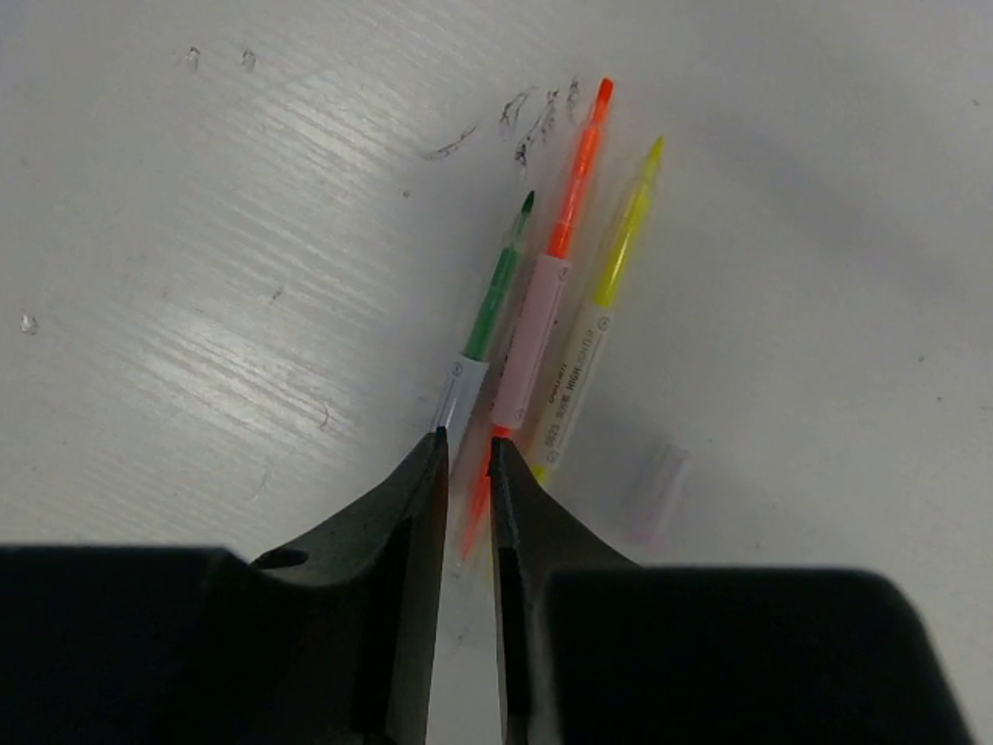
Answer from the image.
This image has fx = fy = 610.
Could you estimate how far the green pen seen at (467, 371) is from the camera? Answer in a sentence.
The green pen seen at (467, 371) sits 6.7 in from the camera.
